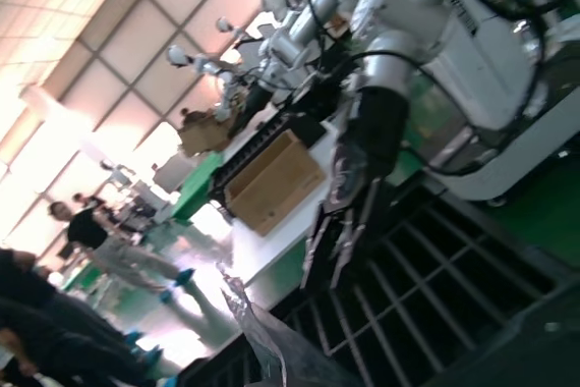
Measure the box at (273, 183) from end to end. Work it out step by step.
Actual size ≈ 30.4 cm
Endpoints: (237, 217), (307, 152)
Size in the image = sqrt((307 - 237)^2 + (217 - 152)^2) = 96 px
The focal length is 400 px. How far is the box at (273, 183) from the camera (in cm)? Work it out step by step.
Depth = focal length * actual size / size in the image = 400 * 30.4 / 96 = 126.7 cm
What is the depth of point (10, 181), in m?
6.617
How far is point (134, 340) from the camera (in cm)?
379.4
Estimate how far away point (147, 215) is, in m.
6.518
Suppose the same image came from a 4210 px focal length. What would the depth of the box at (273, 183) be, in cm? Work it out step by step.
Depth = focal length * actual size / size in the image = 4210 * 30.4 / 96 = 1333.2 cm
